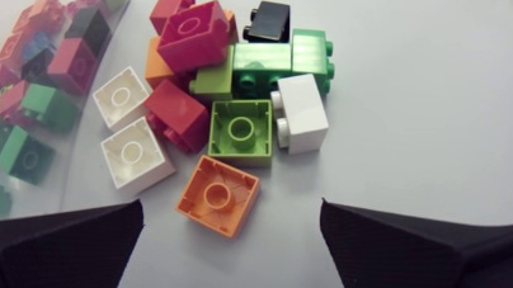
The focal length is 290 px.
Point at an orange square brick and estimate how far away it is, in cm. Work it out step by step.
Pixel: (221, 189)
Opposite edges: (205, 225), (232, 167)
Size in the image = √((232 − 205)² + (225 − 167)²) = 64 px
True size ≈ 3.3 cm
Distance from the camera = focal length × true size / size in the image = 290 × 3.3 / 64 = 15.0 cm
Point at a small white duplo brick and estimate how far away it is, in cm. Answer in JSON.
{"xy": [139, 164], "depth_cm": 15.0}
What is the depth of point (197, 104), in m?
0.14
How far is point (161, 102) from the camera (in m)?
0.15
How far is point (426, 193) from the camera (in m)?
0.14
